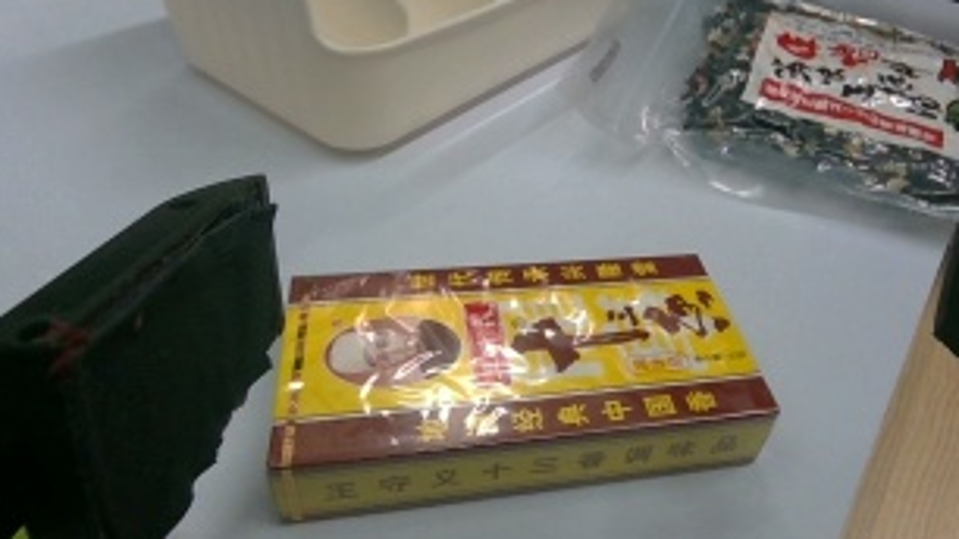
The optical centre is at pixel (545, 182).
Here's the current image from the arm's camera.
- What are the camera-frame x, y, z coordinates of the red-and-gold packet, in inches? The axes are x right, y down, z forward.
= (-0.6, 1.9, 6.5)
